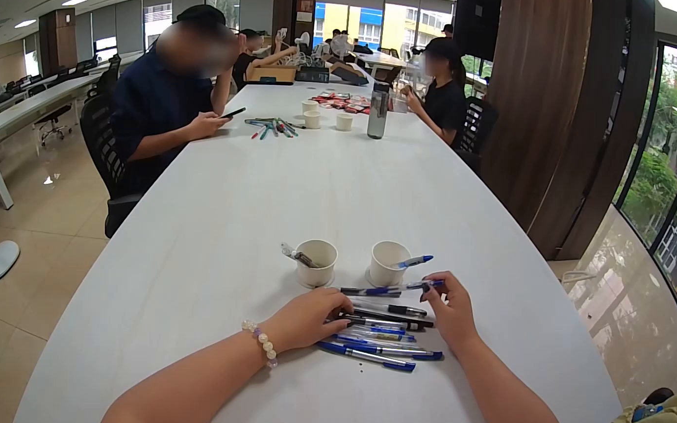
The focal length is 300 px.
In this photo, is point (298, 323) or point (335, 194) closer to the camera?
point (298, 323)

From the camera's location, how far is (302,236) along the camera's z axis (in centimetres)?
59.1

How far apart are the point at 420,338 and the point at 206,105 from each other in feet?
3.711

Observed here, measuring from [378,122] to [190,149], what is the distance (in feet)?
2.122

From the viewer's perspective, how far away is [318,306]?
38.5 centimetres

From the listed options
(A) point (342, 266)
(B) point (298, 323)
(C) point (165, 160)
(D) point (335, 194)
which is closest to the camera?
(B) point (298, 323)

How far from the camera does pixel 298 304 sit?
1.267ft

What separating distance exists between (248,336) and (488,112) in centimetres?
183.1

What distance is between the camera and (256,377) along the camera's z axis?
33.8cm

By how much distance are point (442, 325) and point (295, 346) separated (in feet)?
0.682

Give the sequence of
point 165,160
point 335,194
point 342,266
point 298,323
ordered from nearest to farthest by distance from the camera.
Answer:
point 298,323 → point 342,266 → point 335,194 → point 165,160

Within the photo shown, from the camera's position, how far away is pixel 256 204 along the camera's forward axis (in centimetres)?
65.5

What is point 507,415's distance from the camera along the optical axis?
269 millimetres

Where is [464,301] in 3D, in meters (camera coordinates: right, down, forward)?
(0.186, 0.128, 0.398)

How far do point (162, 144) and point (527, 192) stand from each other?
1.746 m

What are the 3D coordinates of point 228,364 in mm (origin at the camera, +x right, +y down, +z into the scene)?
(-121, 176, 295)

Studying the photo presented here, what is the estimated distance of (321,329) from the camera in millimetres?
383

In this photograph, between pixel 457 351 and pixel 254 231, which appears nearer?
pixel 457 351

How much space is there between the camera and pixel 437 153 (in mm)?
1049

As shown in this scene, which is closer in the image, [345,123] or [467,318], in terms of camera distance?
[467,318]

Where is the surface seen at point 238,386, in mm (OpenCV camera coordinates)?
(-114, 210, 301)

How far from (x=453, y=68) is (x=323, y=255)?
1325 millimetres

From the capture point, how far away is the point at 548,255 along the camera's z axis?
161.2 centimetres
